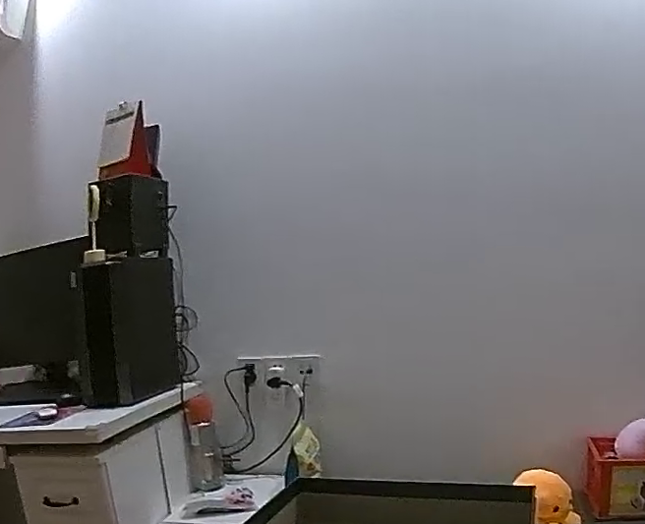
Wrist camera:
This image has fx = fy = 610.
Depth check: which is nearer the camera, the surface at x=301, y=174 or the surface at x=576, y=499? Reply in plain English.
Between the surface at x=301, y=174 and the surface at x=576, y=499, the one closer to the camera is the surface at x=576, y=499.
Work out how far the surface at x=163, y=255 is from the camera's viewpoint. Use m. Reply in plain English.
From the lens, the surface at x=163, y=255 is about 1.69 m away.
From where this photo was taken, how far away is the surface at x=622, y=12? Use m. Reply in plain English.
Measured from the camera, the surface at x=622, y=12 is 1.51 m away.
camera to the surface at x=240, y=65 distance pls
Use m. Reply in plain English.
The surface at x=240, y=65 sits 1.79 m from the camera.
From this vantage point, how far off is the surface at x=436, y=80? Use m. Reply in plain English.
The surface at x=436, y=80 has a depth from the camera of 1.64 m.
If you stretched a string from the surface at x=436, y=80 straight to the surface at x=576, y=499, how long would it be? Use m. Reply in plain English.
The estimated distance from the surface at x=576, y=499 to the surface at x=436, y=80 is 1.21 m.
